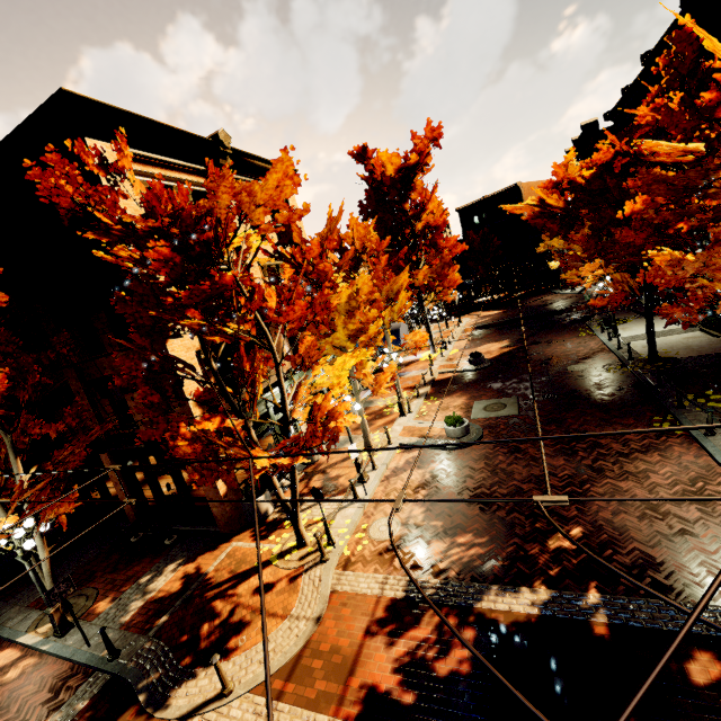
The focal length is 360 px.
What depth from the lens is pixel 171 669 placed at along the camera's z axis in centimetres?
820

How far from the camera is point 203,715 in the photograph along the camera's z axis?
23.2ft

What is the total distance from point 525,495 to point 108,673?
11578 millimetres

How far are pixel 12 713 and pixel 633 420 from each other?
19.3m

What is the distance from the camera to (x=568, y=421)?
1399 cm

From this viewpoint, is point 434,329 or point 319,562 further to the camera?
point 434,329

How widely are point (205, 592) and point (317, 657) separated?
439 cm

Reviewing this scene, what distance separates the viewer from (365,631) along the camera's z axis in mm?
7855

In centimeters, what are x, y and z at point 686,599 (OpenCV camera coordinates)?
(607, 445, 671)

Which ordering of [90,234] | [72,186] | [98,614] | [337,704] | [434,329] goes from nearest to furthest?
[337,704]
[72,186]
[90,234]
[98,614]
[434,329]

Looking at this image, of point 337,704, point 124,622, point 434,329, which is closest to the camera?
point 337,704

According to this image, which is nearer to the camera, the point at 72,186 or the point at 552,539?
the point at 72,186

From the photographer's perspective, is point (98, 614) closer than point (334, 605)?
No

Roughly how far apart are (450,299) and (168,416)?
3298 centimetres

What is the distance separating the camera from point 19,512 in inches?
752

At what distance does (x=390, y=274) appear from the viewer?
2089cm

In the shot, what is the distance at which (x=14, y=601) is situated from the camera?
1236 cm

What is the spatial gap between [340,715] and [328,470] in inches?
358

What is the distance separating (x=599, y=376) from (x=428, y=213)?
686 inches

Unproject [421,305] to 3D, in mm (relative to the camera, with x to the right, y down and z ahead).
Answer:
(4923, -4381, 28906)

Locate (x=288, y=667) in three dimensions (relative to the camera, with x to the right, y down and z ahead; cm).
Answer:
(-150, 643, 755)

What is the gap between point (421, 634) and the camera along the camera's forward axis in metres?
7.44

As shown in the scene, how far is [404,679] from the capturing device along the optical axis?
6703mm
